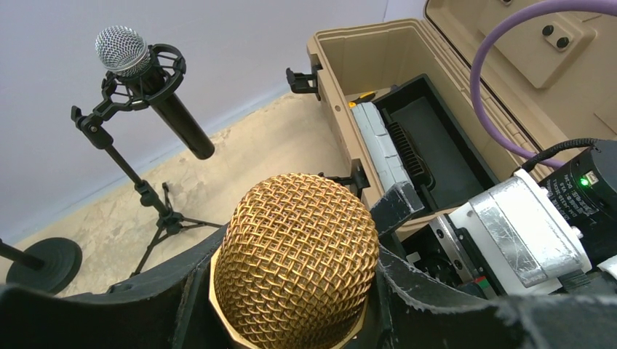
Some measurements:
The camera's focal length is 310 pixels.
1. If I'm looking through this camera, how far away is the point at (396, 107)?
Around 0.648 m.
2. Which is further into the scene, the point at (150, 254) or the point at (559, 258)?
The point at (150, 254).
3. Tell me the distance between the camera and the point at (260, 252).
Around 0.085 m.
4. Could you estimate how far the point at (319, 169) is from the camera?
Around 0.645 m.
